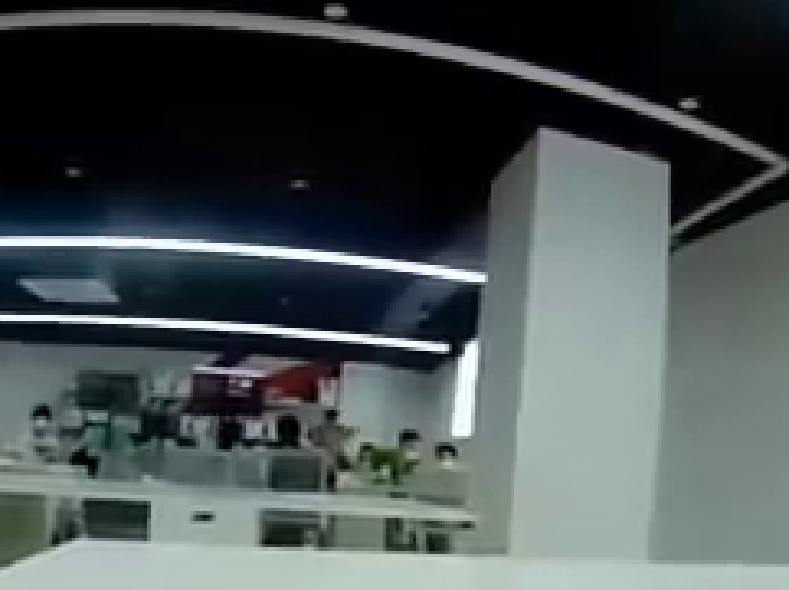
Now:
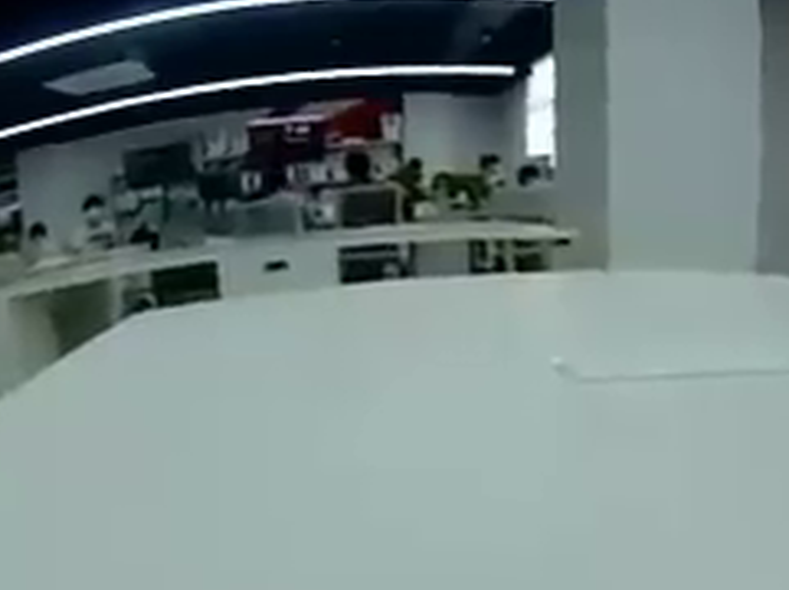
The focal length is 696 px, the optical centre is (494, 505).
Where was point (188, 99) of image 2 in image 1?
[144, 330]
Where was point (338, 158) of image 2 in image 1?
[273, 418]
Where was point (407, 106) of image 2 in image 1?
[344, 373]
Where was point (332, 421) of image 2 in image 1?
out of view
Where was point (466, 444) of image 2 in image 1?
out of view
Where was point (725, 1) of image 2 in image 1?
[636, 294]
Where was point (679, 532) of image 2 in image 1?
out of view
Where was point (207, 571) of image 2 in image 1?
out of view
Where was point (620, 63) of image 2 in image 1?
[534, 354]
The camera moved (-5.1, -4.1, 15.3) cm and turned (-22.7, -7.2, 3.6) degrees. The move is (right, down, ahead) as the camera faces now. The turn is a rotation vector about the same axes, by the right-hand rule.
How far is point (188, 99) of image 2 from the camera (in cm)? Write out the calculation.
Match in image 1: (144, 330)
Lens distortion: too large to triangulate
Estimated depth ≈ 446.2 cm
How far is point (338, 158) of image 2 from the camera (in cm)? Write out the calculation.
Match in image 1: (273, 418)
Lens distortion: too large to triangulate
Estimated depth ≈ 436.8 cm
